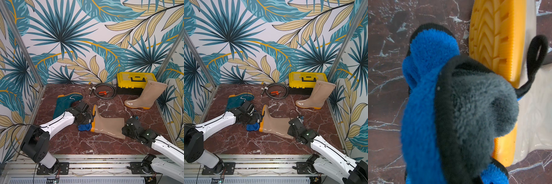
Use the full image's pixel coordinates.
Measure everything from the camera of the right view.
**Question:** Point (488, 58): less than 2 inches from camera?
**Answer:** nope

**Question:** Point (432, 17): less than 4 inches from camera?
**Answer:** nope

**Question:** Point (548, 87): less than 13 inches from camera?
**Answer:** yep

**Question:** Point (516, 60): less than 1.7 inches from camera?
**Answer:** nope

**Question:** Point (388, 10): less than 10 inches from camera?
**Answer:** yep

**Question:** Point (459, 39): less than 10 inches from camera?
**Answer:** yep

